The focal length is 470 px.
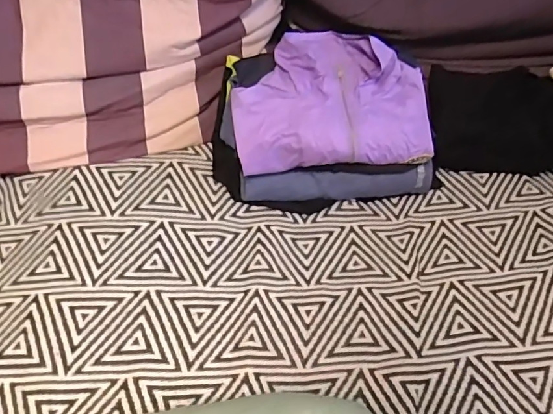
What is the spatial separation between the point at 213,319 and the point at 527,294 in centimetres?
42.8

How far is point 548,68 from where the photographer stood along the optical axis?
0.78 meters

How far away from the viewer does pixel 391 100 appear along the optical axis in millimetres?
690

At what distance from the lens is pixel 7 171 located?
72.9cm

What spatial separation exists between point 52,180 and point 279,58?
0.39 meters

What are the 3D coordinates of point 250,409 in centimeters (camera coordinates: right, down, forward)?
(-2.6, 20.0, 46.4)

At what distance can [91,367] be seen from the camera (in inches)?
22.39

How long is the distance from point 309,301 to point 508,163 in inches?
16.68

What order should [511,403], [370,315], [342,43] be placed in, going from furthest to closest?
[342,43] → [370,315] → [511,403]

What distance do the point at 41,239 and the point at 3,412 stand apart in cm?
22.8

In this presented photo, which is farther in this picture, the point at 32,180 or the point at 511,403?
the point at 32,180

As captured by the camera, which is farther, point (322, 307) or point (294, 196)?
point (294, 196)

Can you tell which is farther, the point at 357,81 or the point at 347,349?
the point at 357,81

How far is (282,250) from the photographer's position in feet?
2.28

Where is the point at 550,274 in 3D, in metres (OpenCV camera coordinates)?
(0.386, 0.095, 0.659)

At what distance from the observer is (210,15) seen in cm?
73.4

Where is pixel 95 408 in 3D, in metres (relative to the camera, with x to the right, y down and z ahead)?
(-0.210, 0.234, 0.546)

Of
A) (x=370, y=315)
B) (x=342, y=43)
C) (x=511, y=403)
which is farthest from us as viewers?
(x=342, y=43)

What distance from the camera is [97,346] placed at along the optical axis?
58.2 cm

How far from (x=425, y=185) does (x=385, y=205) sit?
70 mm

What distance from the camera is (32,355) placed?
1.888ft

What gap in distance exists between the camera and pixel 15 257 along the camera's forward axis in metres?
0.66

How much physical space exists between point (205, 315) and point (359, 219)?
284 millimetres
